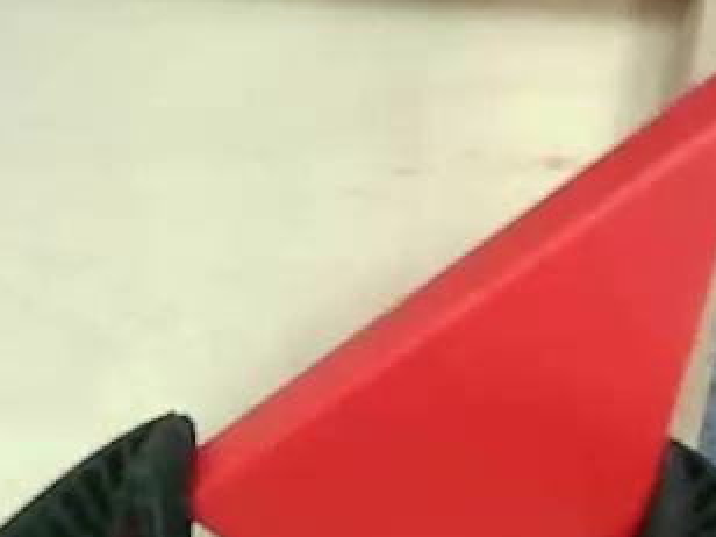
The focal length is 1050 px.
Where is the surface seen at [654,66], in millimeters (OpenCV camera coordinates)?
(34, -23, 121)

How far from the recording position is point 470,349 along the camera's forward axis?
0.103 meters

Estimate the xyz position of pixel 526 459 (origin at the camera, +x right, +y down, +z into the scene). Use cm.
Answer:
(1.7, 2.0, 11.0)

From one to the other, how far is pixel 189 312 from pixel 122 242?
1.2cm

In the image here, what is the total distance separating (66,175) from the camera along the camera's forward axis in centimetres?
12.8

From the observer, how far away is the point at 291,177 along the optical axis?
5.02 inches

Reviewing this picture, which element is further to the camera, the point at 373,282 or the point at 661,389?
the point at 373,282

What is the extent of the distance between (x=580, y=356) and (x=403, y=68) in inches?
1.59

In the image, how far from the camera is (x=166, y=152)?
0.127m

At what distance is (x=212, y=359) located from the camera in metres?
0.136

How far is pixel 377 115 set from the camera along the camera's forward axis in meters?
0.124

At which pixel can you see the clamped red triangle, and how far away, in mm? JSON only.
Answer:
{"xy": [487, 445], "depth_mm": 109}

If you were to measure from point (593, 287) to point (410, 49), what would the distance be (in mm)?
38

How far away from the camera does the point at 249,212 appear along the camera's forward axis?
129 millimetres

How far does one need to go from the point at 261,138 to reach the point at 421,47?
0.072 ft

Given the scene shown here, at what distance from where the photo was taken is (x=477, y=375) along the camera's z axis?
0.343 ft

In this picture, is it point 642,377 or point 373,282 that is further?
point 373,282
